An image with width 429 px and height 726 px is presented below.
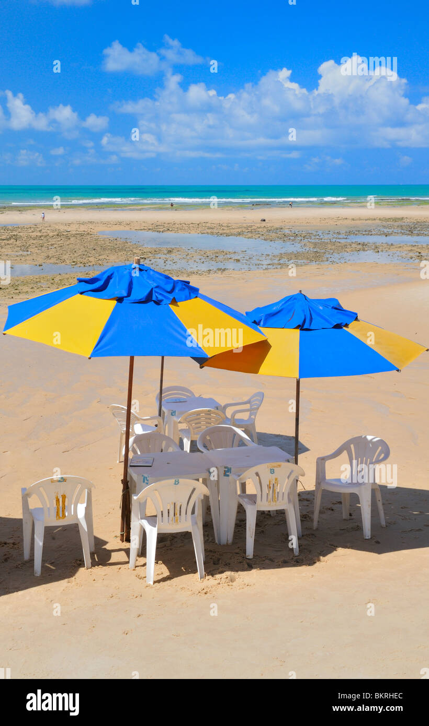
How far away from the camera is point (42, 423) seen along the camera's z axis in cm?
888

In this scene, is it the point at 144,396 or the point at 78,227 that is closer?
the point at 144,396

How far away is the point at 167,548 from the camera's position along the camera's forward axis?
18.5ft

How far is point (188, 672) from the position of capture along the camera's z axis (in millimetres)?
3771

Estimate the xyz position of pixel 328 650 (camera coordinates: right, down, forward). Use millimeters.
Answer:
(738, 1856, 3982)

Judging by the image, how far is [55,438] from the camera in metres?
8.39

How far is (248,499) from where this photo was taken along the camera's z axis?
5582mm

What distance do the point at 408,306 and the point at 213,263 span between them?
1130cm

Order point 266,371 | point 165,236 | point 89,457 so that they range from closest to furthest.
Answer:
point 266,371, point 89,457, point 165,236

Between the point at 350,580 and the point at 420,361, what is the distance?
27.0ft

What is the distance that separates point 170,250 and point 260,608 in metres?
26.5

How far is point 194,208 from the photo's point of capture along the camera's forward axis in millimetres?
72312

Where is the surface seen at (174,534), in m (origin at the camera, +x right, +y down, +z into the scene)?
(-0.39, 1.66, 5.97)

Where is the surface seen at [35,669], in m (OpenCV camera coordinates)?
(-1.11, 1.92, 3.85)

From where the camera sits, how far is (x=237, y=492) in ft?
18.6

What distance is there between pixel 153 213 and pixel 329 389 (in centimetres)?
5341

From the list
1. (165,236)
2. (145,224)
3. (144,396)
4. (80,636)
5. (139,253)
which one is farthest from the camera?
(145,224)

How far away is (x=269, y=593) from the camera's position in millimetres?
4793

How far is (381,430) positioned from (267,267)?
1632cm

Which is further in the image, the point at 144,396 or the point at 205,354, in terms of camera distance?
the point at 144,396

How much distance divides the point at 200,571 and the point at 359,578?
1290 millimetres

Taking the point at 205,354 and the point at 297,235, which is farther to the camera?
the point at 297,235

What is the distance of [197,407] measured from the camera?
8102 millimetres
